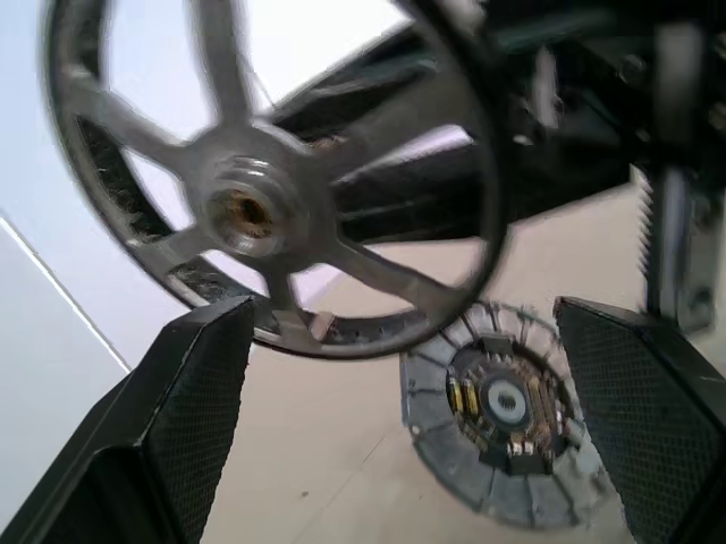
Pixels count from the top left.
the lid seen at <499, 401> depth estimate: 170 mm
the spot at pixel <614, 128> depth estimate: 81 mm
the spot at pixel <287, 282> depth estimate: 84 mm
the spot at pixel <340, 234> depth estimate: 77 mm
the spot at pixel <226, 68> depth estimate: 69 mm
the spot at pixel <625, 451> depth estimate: 74 mm
